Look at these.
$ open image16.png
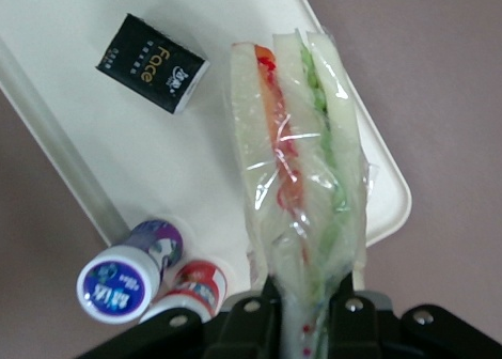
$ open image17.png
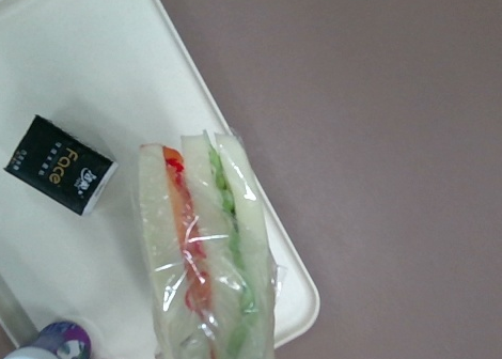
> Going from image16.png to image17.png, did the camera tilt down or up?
up
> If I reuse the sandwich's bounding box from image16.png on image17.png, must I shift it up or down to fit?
down
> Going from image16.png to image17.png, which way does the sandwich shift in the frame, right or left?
left
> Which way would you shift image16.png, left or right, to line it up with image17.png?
left
